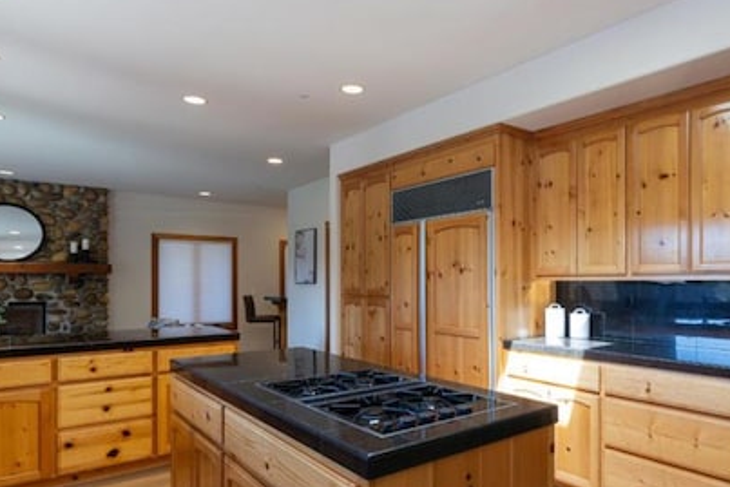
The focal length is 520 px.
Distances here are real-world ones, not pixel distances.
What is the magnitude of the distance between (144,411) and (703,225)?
3.57 m

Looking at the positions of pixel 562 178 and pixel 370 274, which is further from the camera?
pixel 370 274

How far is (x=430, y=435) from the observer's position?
1235 millimetres

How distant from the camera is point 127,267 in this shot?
26.6 feet

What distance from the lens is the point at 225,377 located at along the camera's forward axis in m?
2.07

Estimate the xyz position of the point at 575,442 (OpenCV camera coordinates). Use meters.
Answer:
(1.20, 1.13, 2.77)

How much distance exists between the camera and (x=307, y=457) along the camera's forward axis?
54.2 inches

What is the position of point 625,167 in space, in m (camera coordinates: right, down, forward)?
(1.50, -0.43, 2.84)

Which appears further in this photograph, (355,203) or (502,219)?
(355,203)

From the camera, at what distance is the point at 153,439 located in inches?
143

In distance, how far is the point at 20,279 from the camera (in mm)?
7281

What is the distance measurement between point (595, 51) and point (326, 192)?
4.72 metres

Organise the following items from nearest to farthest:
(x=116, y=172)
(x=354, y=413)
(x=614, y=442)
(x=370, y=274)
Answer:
(x=354, y=413) → (x=614, y=442) → (x=370, y=274) → (x=116, y=172)

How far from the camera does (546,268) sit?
3.24 meters

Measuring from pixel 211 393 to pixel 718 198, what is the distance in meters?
2.50

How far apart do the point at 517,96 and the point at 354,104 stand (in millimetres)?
1231

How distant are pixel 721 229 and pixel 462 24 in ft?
5.34

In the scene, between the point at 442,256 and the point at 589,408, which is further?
the point at 442,256

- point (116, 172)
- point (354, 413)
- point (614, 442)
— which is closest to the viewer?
point (354, 413)

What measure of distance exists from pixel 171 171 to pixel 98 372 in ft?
11.4

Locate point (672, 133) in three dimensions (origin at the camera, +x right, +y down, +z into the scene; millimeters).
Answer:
(1638, -585, 2621)

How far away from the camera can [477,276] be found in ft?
10.9

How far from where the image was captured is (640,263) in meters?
2.73
